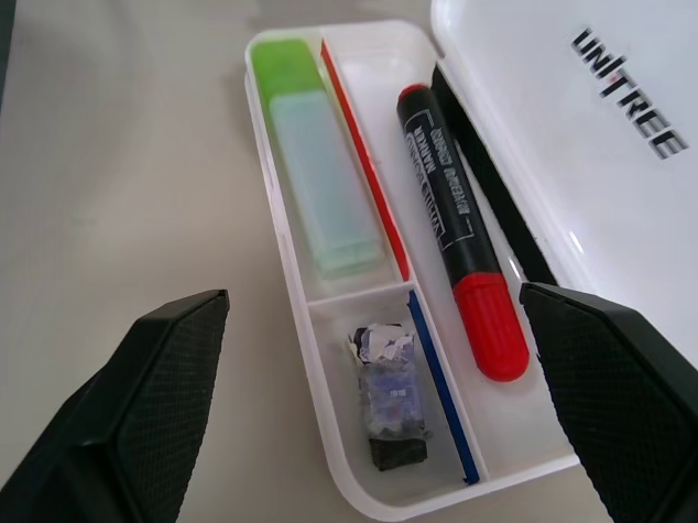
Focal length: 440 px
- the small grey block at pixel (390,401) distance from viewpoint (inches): 4.7
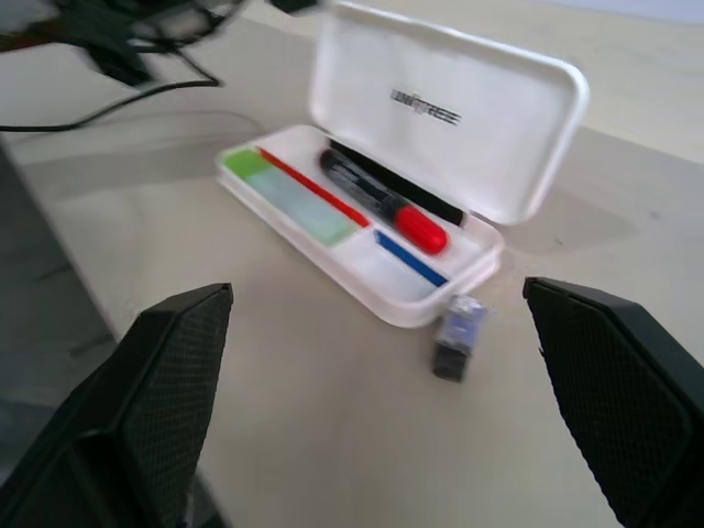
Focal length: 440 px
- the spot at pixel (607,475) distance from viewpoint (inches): 2.8
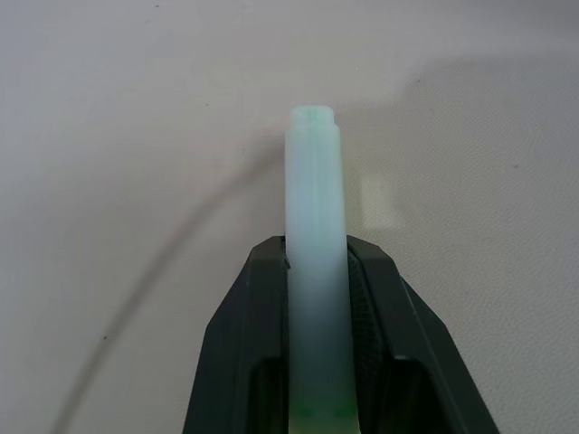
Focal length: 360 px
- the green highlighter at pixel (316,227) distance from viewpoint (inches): 3.3
